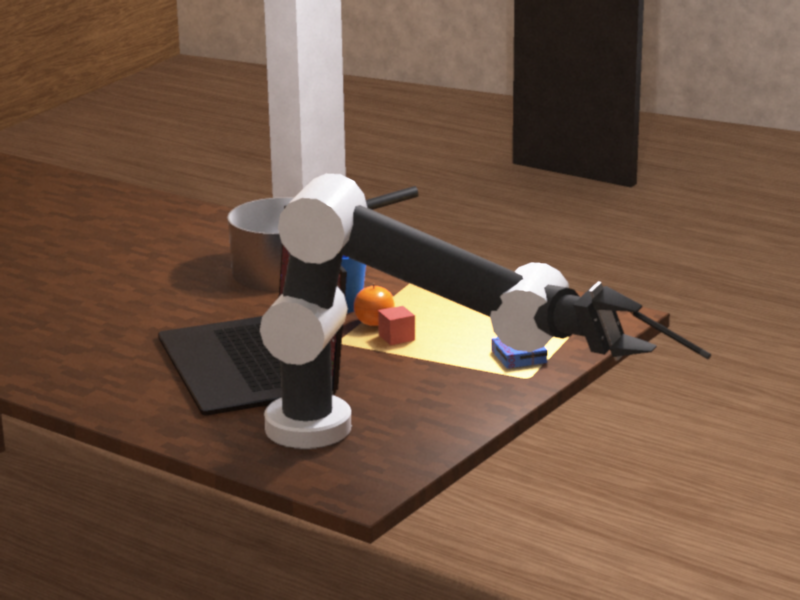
Estimate the block at (x=396, y=325)'s real width, not how big it looks in the image. [m]
0.06 metres
Can you tell me whether the pencil at (x=672, y=334) or the block at (x=396, y=325) is closer to the camera?
the pencil
